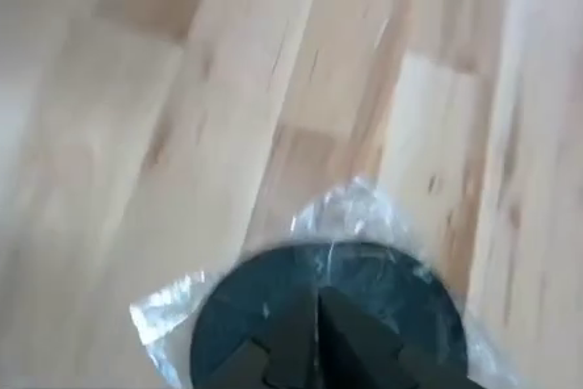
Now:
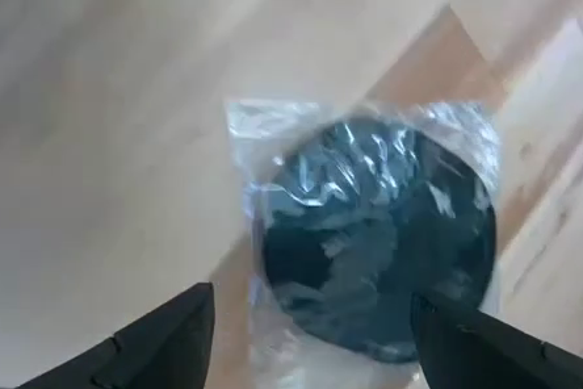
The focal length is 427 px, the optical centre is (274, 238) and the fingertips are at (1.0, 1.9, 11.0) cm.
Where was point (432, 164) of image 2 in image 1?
[334, 264]
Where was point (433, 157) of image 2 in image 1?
[331, 252]
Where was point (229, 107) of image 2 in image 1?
[130, 318]
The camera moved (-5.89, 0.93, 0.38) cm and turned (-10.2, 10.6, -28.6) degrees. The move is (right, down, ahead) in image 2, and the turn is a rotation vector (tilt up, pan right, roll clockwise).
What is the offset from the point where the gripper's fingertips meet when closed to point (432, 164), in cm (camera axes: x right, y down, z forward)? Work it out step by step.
In image 1: (334, 264)
Lens distortion: small
Without the rotation = (334, 264) rotated by (10.2, -10.6, 28.6) degrees = (257, 197)
Parallax in x = 257 − 432 = -175 px
Pixels from centre = 257 − 274 = -17 px
Depth = (focal length × move right − pixels from centre × move ahead) ÷ parallax = (427 × (-5.89) − (-17) × 0.38) ÷ (-175) = (-2515.03 − (-6.46)) ÷ (-175) = -2508.57 ÷ (-175) = 14.3 cm
Right of the camera = (x − centre x) × depth ÷ focal length = (432 − 274) × 14.3 ÷ 427 = 5.3 cm
Down from the camera = (y − centre y) × depth ÷ focal length = (164 − 238) × 14.3 ÷ 427 = -2.5 cm
From the fingertips = (right, down, depth) − fingertips = (5.3, -2.5, 14.3) − (1.0, 1.9, 11.0) = (4.3, -4.4, 3.3) cm
Between the fingers? no
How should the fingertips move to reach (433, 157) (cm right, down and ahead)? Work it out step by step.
In image 1: (331, 252)
Lens distortion: small
Without the rotation = (331, 252) rotated by (10.2, -10.6, 28.6) degrees = (260, 185)
Parallax in x = 260 − 433 = -173 px
Pixels from centre = 260 − 274 = -14 px
Depth = (focal length × move right − pixels from centre × move ahead) ÷ parallax = (427 × (-5.89) − (-14) × 0.38) ÷ (-173) = (-2515.03 − (-5.32)) ÷ (-173) = -2509.71 ÷ (-173) = 14.5 cm
Right of the camera = (x − centre x) × depth ÷ focal length = (433 − 274) × 14.5 ÷ 427 = 5.4 cm
Down from the camera = (y − centre y) × depth ÷ focal length = (157 − 238) × 14.5 ÷ 427 = -2.8 cm
From the fingertips = (right, down, depth) − fingertips = (5.4, -2.8, 14.5) − (1.0, 1.9, 11.0) = (4.4, -4.7, 3.5) cm
Between the fingers? no
